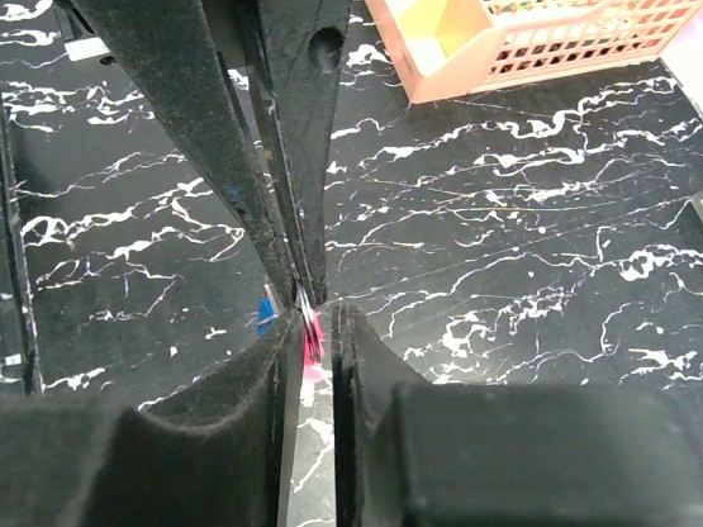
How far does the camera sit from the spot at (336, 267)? About 17.0 in.
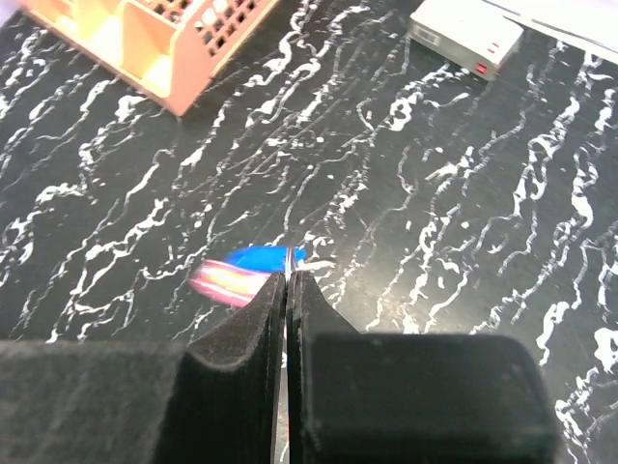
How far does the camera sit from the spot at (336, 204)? About 16.7 in.
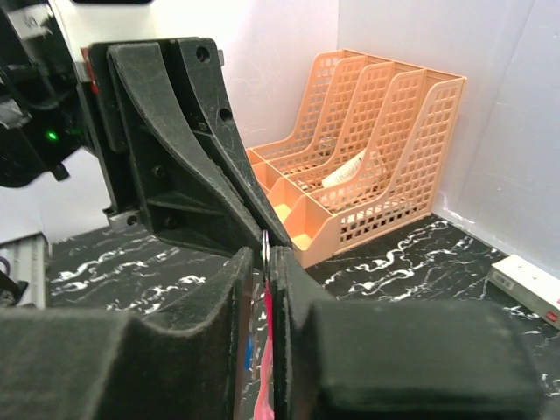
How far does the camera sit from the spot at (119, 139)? About 6.7 in.
